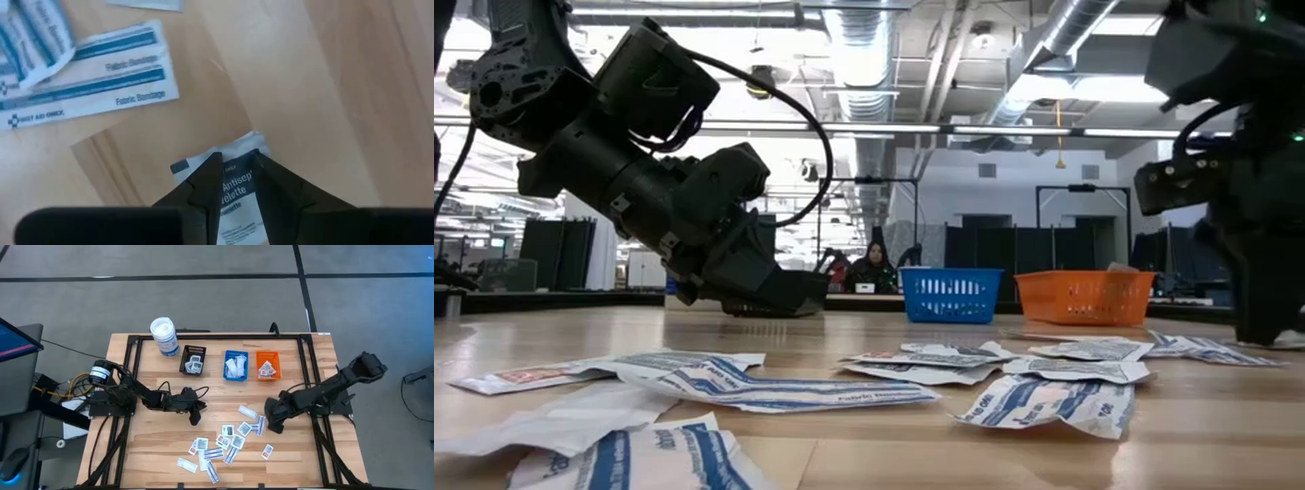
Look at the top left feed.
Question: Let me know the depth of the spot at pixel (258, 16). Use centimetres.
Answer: 8.1

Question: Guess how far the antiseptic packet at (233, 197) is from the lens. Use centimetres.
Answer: 9.8

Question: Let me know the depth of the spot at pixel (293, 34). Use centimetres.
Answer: 8.3

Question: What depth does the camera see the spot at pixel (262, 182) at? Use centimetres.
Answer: 8.9

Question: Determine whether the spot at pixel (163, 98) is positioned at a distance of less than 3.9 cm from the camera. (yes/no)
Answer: no

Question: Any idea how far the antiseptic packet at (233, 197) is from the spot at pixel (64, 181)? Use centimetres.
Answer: 7.3

